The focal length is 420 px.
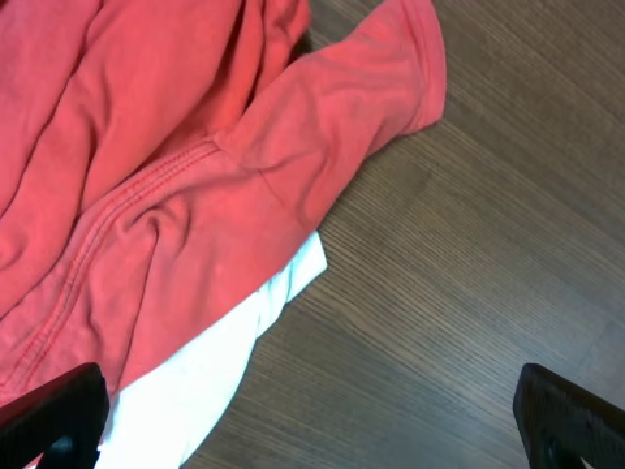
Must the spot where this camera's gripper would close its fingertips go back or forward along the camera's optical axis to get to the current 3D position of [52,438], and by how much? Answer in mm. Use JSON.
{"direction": "back", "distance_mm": 19}

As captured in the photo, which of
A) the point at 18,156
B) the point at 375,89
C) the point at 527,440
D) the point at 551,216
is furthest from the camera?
the point at 551,216

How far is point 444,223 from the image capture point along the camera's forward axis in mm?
246

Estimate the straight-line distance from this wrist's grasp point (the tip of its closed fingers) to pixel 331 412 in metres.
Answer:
0.16

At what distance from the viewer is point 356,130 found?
0.20 metres

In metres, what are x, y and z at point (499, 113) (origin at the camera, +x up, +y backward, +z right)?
(0.072, -0.250, 0.111)

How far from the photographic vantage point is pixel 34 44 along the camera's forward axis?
16.9cm

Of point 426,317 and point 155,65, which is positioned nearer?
point 155,65

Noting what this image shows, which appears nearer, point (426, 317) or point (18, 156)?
point (18, 156)

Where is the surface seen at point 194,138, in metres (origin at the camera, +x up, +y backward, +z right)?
(0.043, -0.192, -0.053)

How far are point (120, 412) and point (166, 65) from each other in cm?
16.4

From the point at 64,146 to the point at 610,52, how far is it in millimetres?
316

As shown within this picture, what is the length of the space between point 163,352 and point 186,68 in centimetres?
13.2

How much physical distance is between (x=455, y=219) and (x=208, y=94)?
0.500 ft

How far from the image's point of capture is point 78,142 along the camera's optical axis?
17.3 cm

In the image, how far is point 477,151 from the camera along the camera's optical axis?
24.8cm

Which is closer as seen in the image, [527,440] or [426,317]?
[527,440]

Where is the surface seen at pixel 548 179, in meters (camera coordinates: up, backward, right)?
(0.034, -0.261, 0.147)

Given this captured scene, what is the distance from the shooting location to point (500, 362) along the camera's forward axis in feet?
0.85

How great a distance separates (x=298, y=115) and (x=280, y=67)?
0.02m

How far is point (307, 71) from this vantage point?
195 millimetres

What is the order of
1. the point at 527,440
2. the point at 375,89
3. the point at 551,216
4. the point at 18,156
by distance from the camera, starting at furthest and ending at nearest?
1. the point at 551,216
2. the point at 375,89
3. the point at 18,156
4. the point at 527,440

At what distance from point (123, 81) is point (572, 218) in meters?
0.27

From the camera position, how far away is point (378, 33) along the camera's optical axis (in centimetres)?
21.5

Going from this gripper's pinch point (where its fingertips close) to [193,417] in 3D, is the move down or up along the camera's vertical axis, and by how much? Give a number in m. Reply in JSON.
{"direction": "down", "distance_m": 0.060}

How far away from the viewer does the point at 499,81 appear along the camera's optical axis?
0.816ft

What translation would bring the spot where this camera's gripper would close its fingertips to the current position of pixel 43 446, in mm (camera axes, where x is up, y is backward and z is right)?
(-3, 21, -47)
